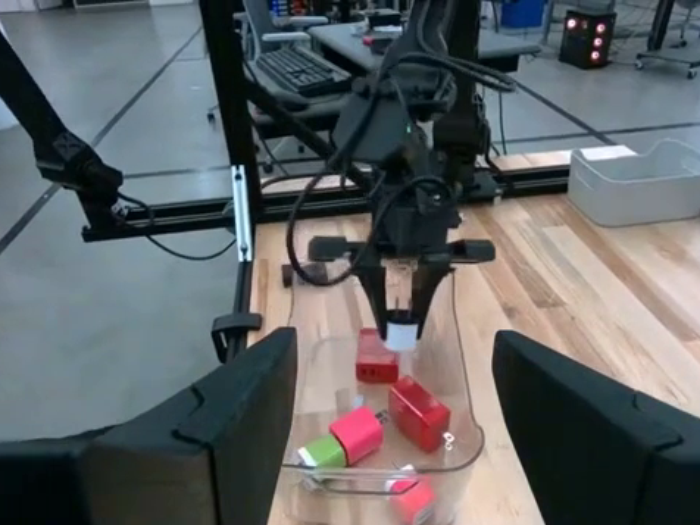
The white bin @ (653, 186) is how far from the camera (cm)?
71.2
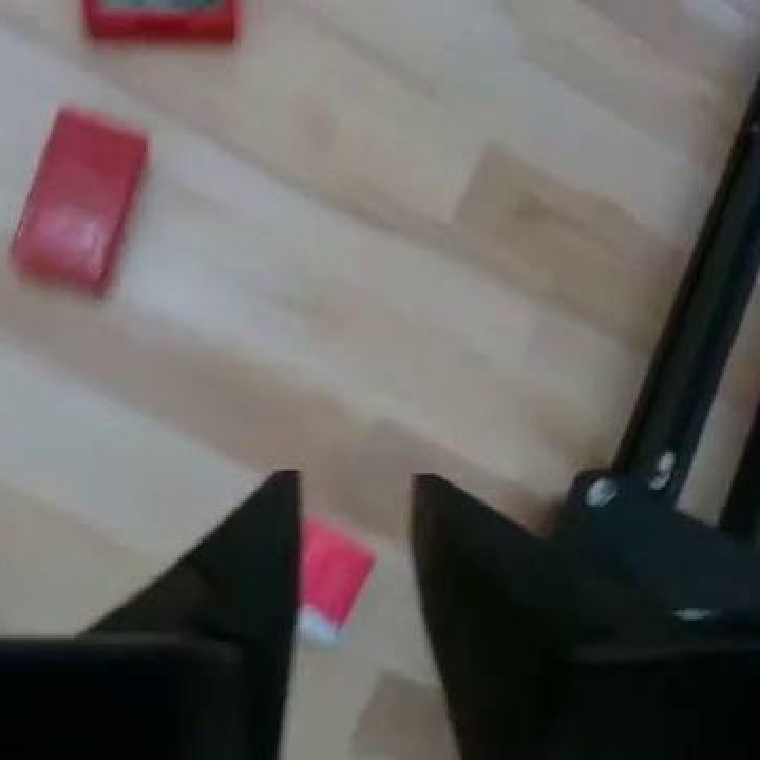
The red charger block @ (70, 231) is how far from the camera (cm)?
25.1
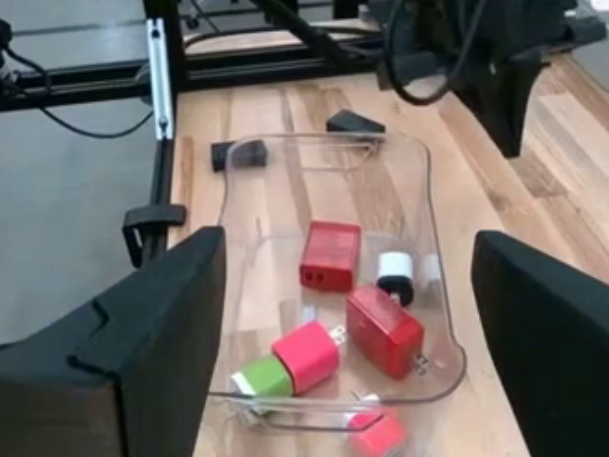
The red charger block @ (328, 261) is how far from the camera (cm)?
50.5
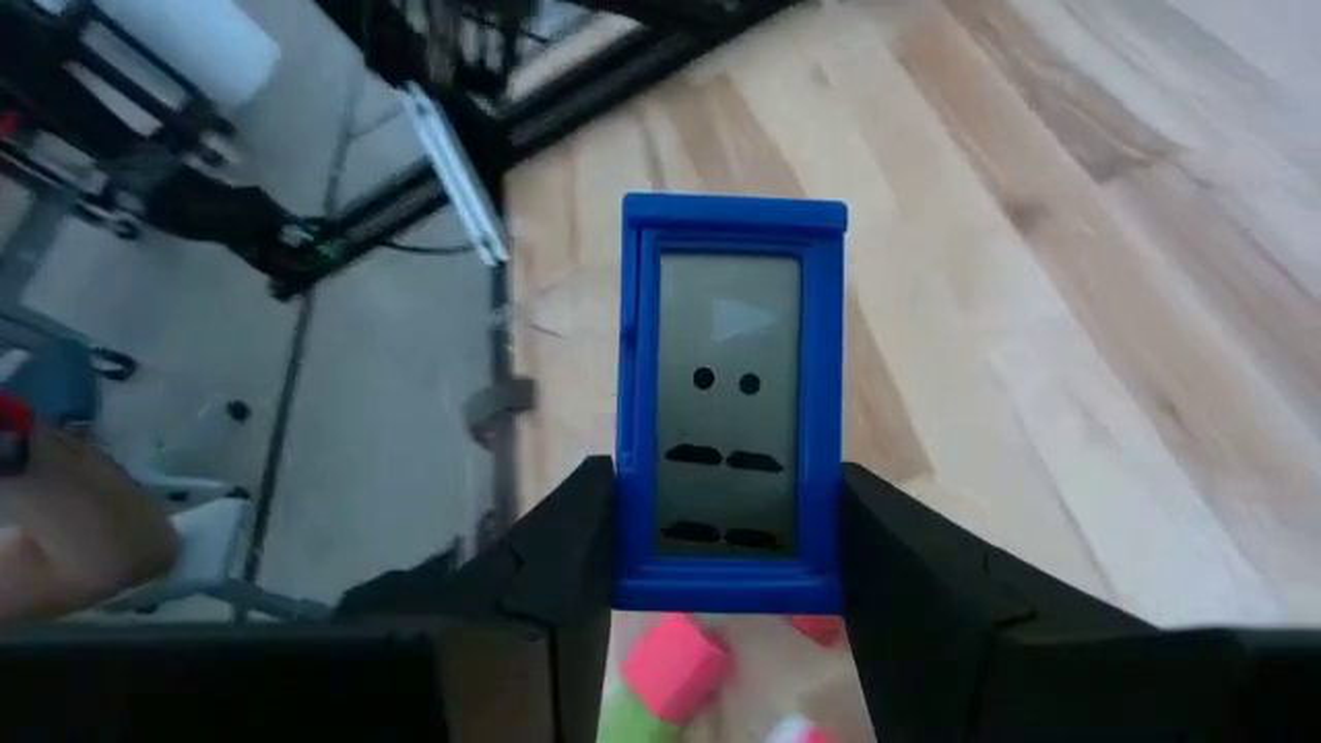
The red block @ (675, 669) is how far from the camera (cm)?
28.3
